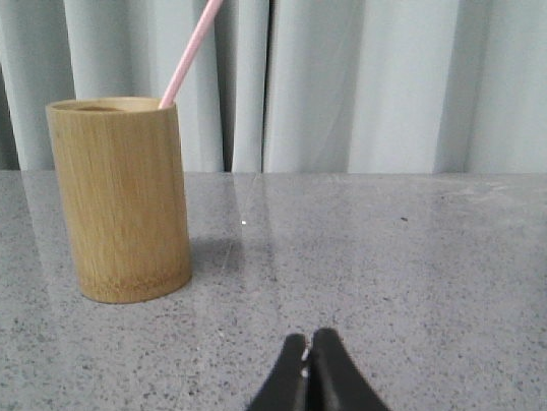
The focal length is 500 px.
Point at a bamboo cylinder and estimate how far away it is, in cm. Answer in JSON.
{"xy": [119, 197], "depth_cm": 31.3}
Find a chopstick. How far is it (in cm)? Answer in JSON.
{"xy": [191, 47], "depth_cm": 33.2}
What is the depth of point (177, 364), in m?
0.279
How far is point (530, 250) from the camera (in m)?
0.439
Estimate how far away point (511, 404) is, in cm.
25.3
